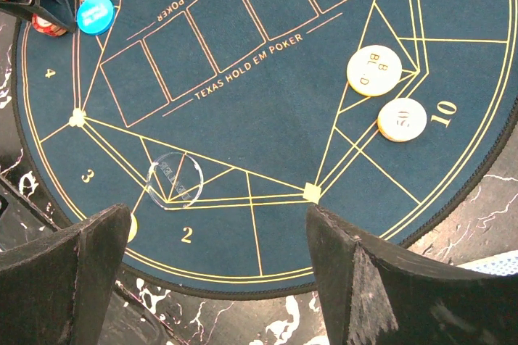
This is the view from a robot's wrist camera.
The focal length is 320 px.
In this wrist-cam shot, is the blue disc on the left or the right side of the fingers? left
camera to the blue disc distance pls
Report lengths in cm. 38.1
